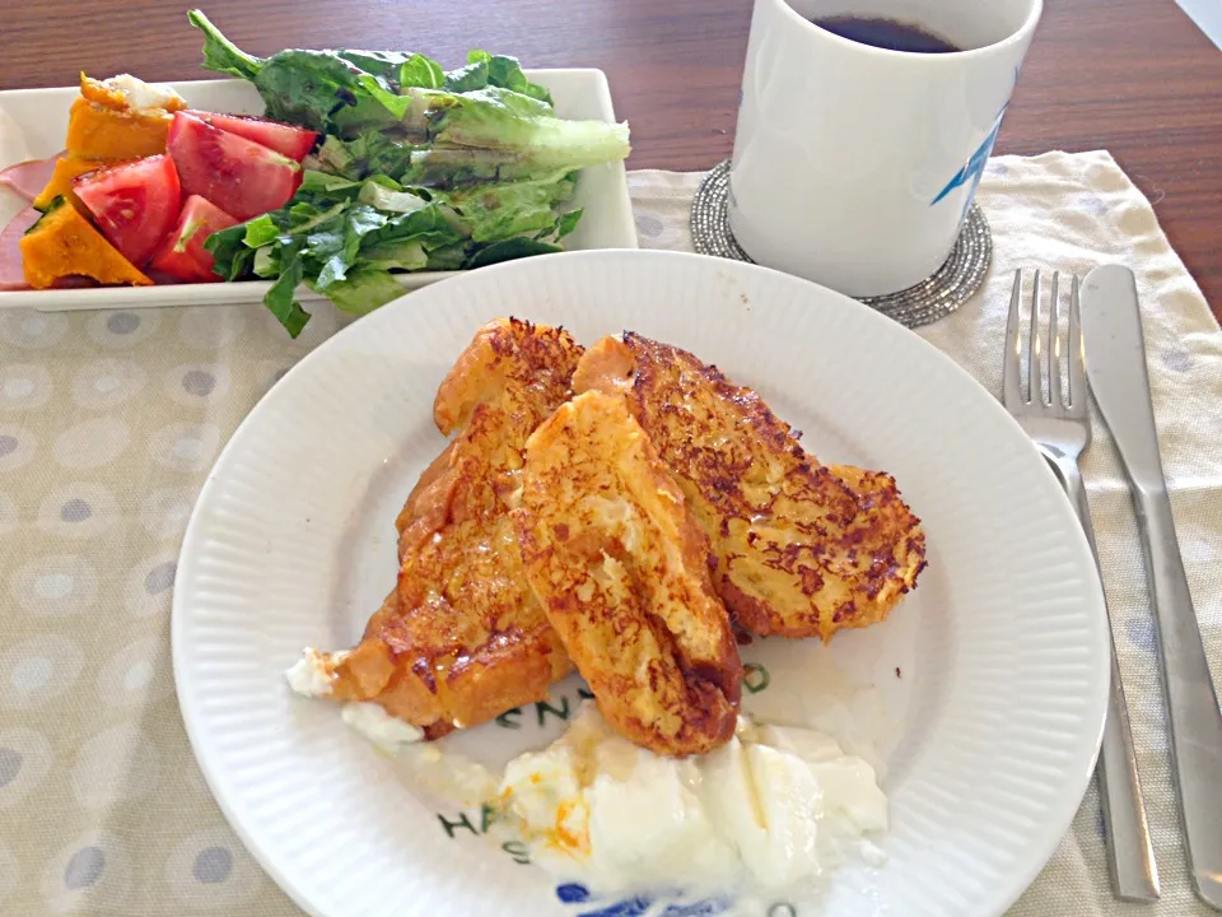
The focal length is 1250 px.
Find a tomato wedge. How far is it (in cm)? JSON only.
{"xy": [231, 168], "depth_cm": 40.0}
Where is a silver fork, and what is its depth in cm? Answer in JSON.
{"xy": [1063, 455], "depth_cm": 37.3}
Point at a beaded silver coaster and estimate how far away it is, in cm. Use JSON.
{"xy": [890, 305], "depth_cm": 40.9}
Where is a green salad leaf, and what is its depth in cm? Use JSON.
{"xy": [402, 171], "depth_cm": 41.8}
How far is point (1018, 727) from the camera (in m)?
0.305
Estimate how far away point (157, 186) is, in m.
0.393
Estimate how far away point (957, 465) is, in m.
0.349
